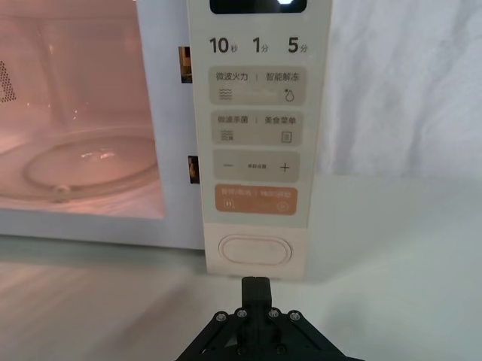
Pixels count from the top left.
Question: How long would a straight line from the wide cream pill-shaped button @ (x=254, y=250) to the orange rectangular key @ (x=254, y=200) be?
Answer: 4.6 centimetres

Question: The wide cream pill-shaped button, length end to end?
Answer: 5.7 centimetres

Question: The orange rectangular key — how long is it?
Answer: 5.9 centimetres

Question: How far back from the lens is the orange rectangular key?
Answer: 21.4 centimetres

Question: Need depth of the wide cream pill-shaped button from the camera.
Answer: 23.4 centimetres

